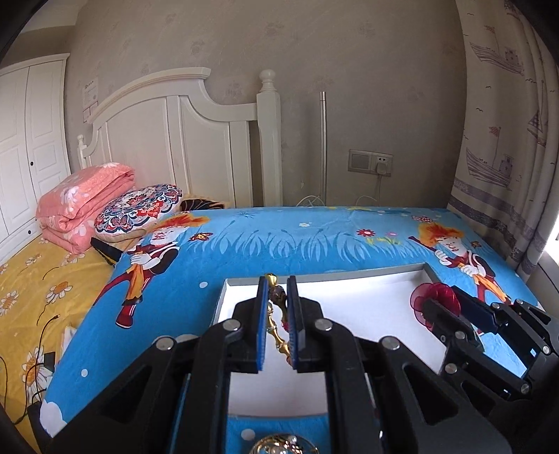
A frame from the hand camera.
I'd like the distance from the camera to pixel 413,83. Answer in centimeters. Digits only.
56.9
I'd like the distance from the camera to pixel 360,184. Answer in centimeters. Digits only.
81.4
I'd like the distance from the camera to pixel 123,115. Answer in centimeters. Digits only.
84.8
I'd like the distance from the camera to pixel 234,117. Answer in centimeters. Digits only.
75.7
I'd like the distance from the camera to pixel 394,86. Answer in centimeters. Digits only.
60.0
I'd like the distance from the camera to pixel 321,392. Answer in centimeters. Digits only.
15.9
